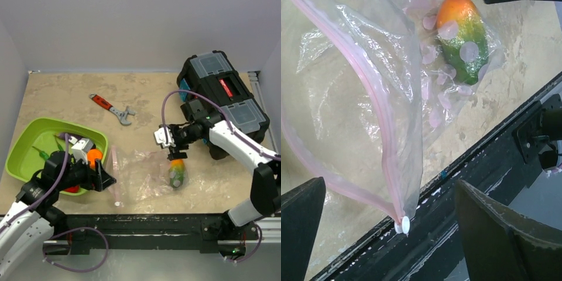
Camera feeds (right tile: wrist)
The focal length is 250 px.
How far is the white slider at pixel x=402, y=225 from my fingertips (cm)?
9.7

